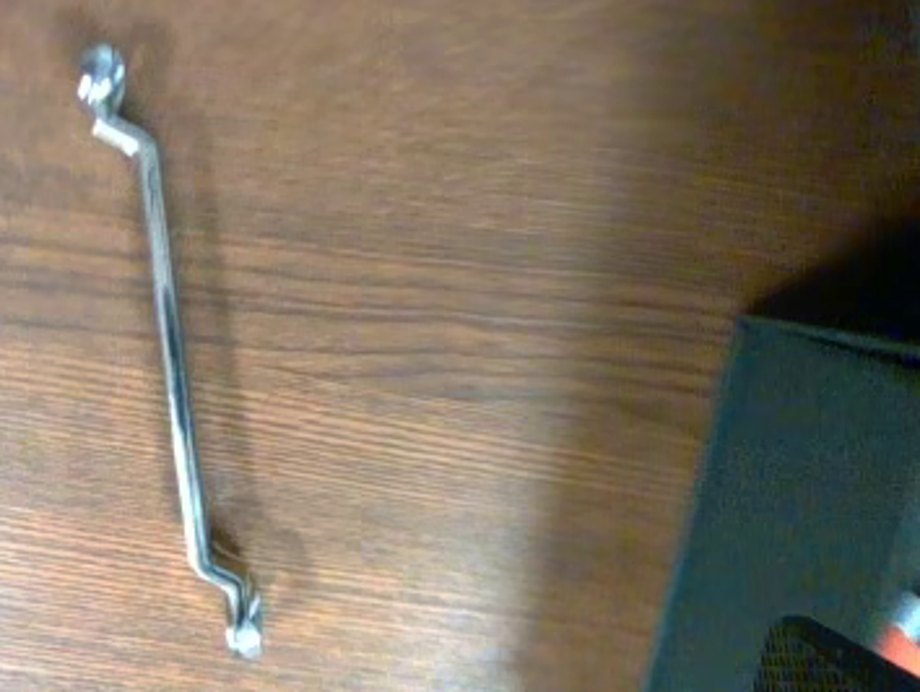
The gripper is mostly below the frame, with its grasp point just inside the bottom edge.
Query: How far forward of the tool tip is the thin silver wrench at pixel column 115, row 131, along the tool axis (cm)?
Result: ~13.9 centimeters
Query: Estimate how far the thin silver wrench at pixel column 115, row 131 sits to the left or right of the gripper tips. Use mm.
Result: 60 millimeters to the left
